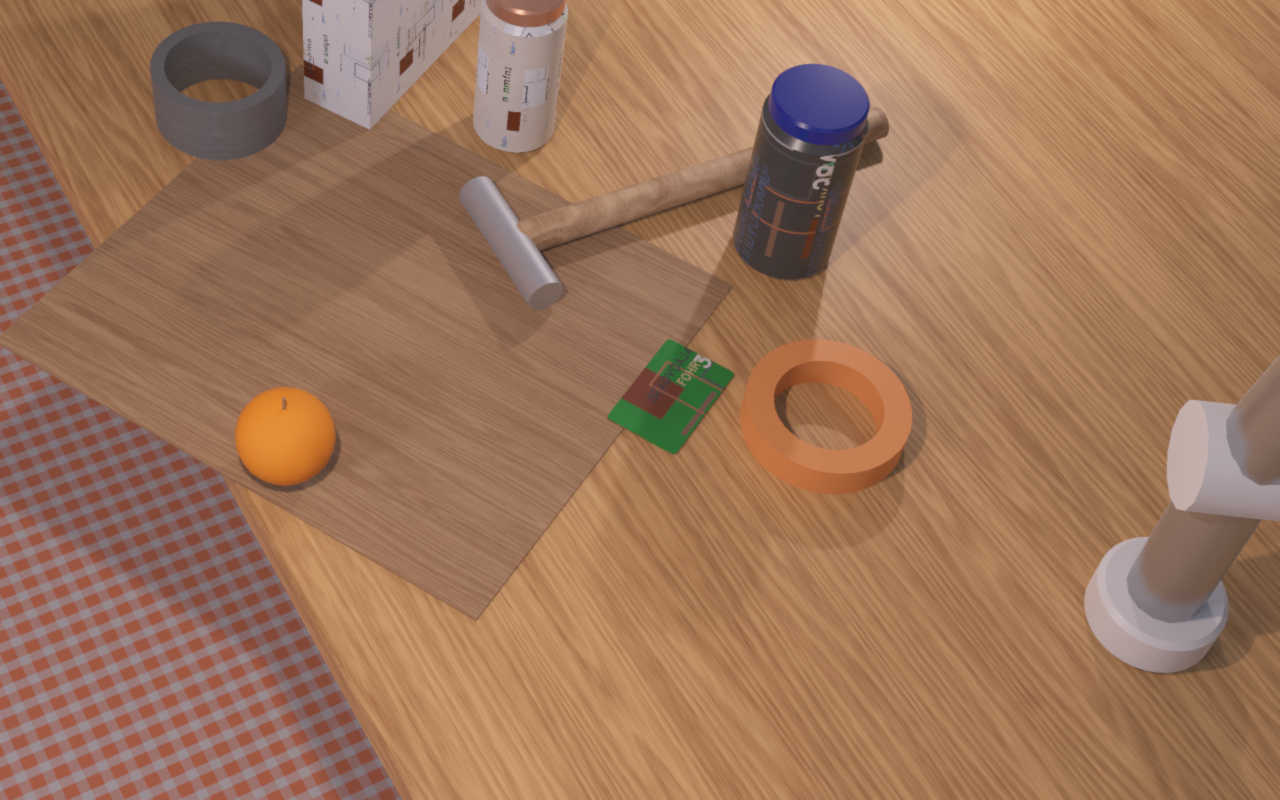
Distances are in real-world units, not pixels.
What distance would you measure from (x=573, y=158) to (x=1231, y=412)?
55.6 centimetres

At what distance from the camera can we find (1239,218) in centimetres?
147.4

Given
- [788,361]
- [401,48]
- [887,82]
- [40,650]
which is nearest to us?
[788,361]

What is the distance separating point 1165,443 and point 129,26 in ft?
2.73

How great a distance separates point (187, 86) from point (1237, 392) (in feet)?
2.63

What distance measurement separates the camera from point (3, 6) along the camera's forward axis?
1.45 meters

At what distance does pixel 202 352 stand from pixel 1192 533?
646 millimetres

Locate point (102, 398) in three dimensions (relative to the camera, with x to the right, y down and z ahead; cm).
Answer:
(-35.0, -0.1, 123.5)

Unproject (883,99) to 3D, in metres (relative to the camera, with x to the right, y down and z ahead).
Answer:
(0.194, -0.239, 1.508)

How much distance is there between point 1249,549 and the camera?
4.187ft

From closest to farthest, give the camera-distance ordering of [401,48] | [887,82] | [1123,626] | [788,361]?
[1123,626] → [788,361] → [401,48] → [887,82]

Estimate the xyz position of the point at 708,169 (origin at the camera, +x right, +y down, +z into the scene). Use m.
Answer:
(0.050, -0.170, 1.396)

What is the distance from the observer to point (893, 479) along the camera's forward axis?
4.185 feet

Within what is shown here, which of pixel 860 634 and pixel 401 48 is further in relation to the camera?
pixel 401 48

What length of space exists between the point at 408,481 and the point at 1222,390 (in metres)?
0.59

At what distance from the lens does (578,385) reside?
4.231 feet

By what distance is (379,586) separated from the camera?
1175mm

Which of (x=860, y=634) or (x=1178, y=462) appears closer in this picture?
(x=1178, y=462)

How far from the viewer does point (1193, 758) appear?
1171 mm

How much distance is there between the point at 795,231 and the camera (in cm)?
132.8

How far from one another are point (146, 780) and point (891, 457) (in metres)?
0.86

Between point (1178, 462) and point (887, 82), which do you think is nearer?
point (1178, 462)

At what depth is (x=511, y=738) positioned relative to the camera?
44.19 inches
